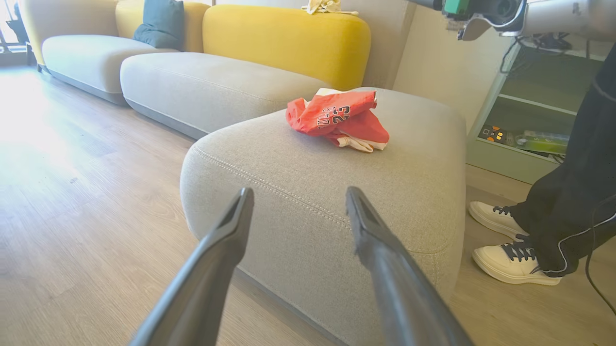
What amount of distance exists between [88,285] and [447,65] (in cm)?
174.8

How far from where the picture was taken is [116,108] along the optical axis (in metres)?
1.39

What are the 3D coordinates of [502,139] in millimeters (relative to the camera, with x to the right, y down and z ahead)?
(1092, -189, 1305)

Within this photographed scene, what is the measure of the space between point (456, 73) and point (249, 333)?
5.042 feet

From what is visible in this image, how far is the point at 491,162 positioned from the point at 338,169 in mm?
1359

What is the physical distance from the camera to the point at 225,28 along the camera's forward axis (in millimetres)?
1388

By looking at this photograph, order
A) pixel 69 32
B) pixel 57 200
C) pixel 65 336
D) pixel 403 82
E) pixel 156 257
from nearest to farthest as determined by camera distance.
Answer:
pixel 65 336, pixel 156 257, pixel 57 200, pixel 403 82, pixel 69 32

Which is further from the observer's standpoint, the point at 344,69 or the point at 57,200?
the point at 344,69

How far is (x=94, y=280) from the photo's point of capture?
0.55 m

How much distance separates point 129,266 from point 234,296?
286 millimetres

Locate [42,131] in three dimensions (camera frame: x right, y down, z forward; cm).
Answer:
(-127.2, -19.8, 106.4)

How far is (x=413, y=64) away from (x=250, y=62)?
94.4 cm

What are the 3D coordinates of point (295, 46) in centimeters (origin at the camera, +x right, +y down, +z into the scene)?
(-6.6, -66.1, 121.2)

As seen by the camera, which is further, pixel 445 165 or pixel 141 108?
pixel 141 108

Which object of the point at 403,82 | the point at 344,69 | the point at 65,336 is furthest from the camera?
the point at 403,82

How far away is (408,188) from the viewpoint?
0.40m

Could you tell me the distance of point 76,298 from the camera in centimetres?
50.7

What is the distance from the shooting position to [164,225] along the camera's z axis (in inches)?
28.40

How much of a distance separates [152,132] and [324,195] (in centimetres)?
118.6

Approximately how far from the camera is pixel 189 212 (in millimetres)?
536

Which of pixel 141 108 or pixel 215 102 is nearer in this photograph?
pixel 215 102

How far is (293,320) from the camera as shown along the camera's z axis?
0.55 metres

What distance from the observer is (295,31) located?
1.18 m
